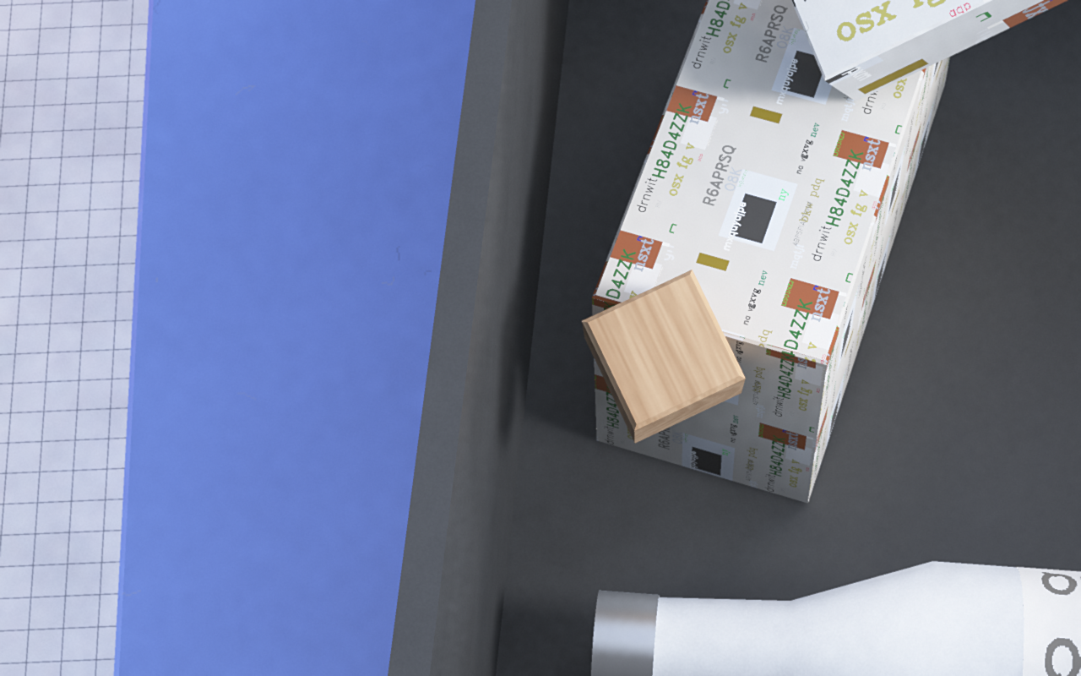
Let me check the distance from the box at x=768, y=235 to the cube at x=663, y=356. Reply in plain English.

Somewhere around 6.3 centimeters.

I'm wondering how far pixel x=237, y=614 is from pixel x=1025, y=128. Reply in plain English.

I get 29.9 centimeters.

Is the cube at x=663, y=356 located more distant from the camera compared to pixel x=939, y=73?

nope

